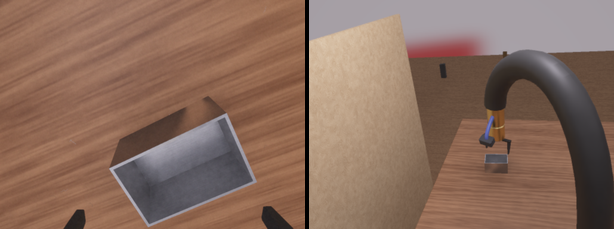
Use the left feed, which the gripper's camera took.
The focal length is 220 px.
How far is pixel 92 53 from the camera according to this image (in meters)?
0.185

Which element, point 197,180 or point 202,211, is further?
point 202,211

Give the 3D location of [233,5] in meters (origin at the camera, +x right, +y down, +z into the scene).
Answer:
(0.065, -0.087, 0.173)

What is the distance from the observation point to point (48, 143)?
211 millimetres

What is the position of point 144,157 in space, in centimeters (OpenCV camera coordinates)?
(-0.8, 4.2, 21.2)

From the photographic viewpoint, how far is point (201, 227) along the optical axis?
241 mm

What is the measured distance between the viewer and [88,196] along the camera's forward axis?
22.9cm

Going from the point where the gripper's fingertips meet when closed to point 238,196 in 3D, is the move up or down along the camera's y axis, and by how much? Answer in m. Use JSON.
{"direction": "down", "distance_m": 0.034}

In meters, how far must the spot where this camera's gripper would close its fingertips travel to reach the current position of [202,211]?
0.141

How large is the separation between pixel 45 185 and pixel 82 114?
0.091m

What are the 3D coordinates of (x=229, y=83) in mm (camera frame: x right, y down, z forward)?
(68, -28, 192)

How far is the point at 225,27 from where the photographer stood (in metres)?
0.178

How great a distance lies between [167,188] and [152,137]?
0.208 feet

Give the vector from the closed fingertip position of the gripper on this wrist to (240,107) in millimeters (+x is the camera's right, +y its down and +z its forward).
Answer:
(69, -57, 87)

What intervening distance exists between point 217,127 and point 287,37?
3.73 inches

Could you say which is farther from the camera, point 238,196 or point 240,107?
point 238,196

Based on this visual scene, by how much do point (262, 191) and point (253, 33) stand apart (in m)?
0.157

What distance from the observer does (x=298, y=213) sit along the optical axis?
0.771ft

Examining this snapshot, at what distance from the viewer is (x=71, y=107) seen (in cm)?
20.0

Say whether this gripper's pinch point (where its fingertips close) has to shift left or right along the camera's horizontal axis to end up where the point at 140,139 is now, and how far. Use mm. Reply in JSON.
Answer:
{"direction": "left", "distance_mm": 21}

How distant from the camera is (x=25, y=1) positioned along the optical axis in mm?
173

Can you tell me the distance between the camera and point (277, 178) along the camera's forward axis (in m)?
0.221

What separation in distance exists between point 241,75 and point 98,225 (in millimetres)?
216

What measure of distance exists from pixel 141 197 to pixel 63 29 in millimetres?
156
